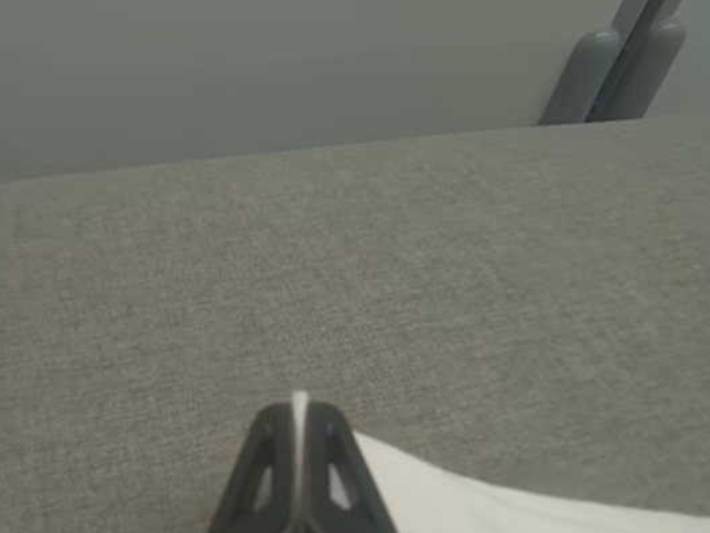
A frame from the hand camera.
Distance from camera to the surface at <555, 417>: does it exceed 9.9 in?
no
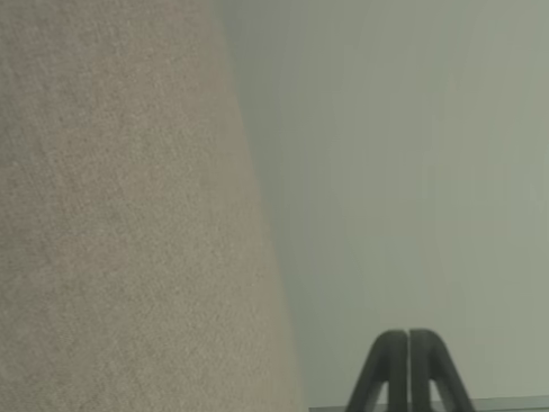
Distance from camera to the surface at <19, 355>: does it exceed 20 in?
no
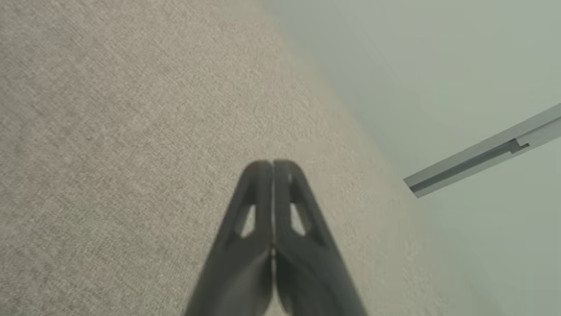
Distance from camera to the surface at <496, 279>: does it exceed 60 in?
no
